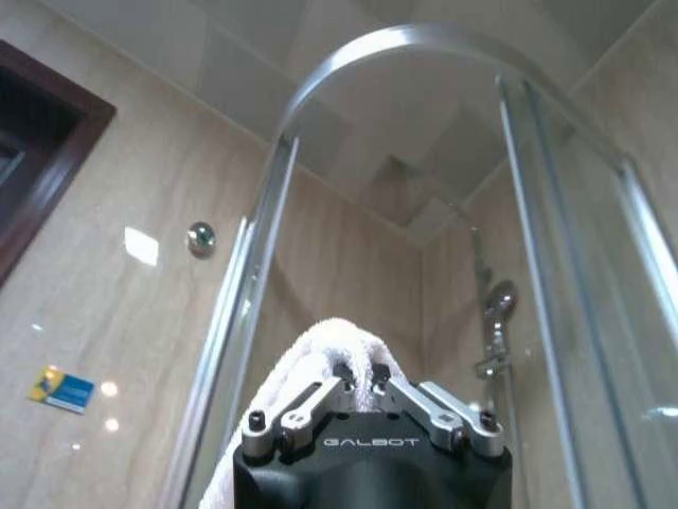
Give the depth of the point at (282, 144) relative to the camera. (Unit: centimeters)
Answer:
105.6 centimeters
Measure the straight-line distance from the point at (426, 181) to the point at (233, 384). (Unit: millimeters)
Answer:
1124 millimeters
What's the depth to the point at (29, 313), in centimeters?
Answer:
90.5 centimeters
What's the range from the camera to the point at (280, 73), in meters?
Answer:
1.338 meters
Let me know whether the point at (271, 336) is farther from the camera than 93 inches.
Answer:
no
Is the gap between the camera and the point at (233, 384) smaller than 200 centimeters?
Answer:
yes
